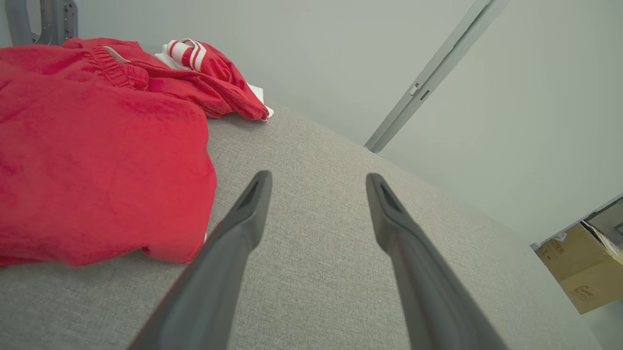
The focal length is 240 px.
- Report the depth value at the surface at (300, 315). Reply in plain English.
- Looking through the camera, the surface at (300, 315) is about 0.189 m away.
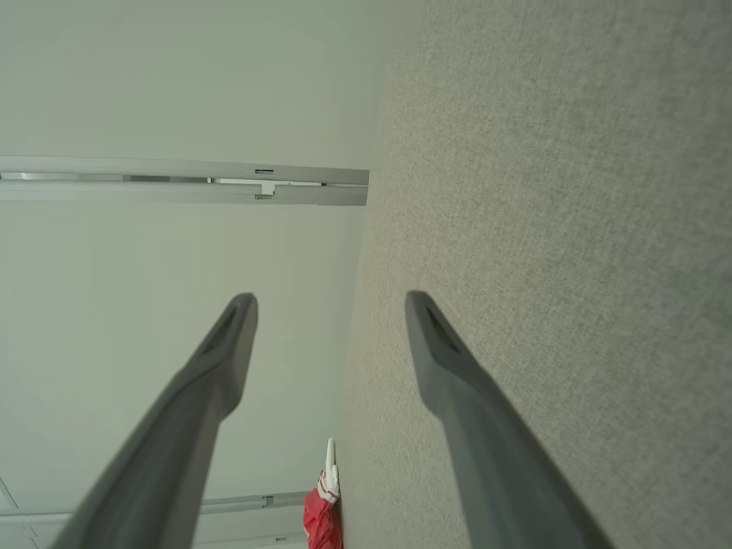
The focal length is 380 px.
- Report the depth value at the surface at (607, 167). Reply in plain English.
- Looking through the camera, the surface at (607, 167) is about 0.132 m away.
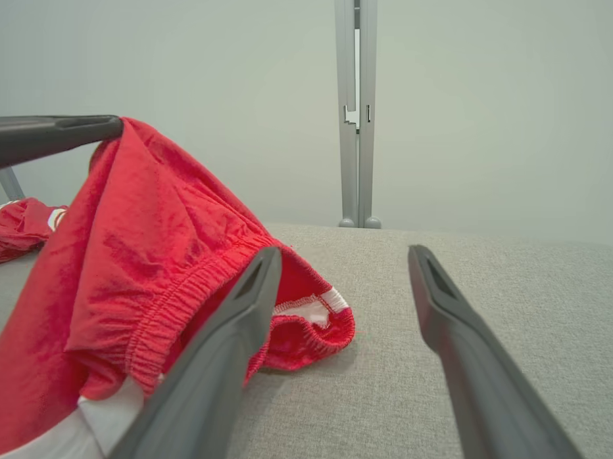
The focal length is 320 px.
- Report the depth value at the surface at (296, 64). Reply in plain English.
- Looking through the camera, the surface at (296, 64) is about 0.633 m away.
